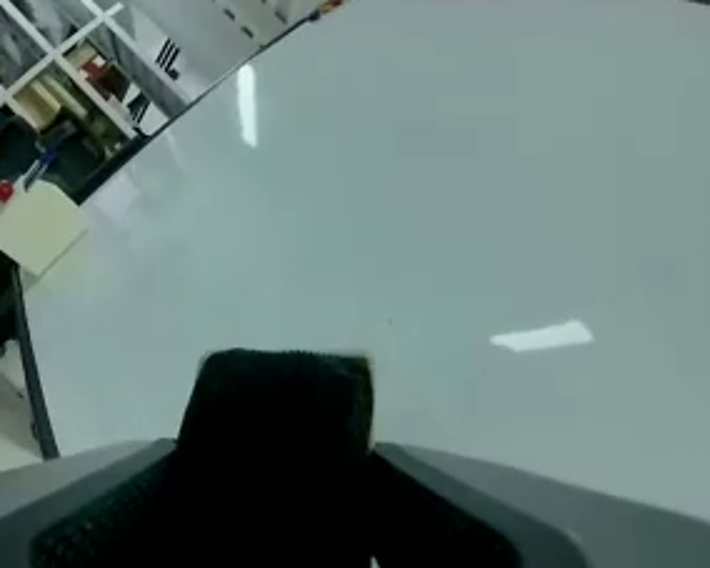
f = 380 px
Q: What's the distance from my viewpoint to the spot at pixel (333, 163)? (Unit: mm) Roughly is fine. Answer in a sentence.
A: It's about 375mm away.
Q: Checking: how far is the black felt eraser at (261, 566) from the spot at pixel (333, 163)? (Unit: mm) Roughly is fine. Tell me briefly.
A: Close to 349mm.
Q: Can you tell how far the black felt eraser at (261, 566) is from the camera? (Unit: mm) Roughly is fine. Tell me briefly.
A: 89mm.
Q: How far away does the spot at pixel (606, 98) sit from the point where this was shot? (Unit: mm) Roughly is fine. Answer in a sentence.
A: It's about 323mm away.
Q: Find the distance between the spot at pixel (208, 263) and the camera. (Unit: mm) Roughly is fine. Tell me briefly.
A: Somewhere near 338mm.
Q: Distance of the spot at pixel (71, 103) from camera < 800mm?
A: No.
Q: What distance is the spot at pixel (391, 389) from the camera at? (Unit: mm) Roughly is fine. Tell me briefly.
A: Looks like 229mm.
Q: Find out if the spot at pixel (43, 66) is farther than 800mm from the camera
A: Yes.
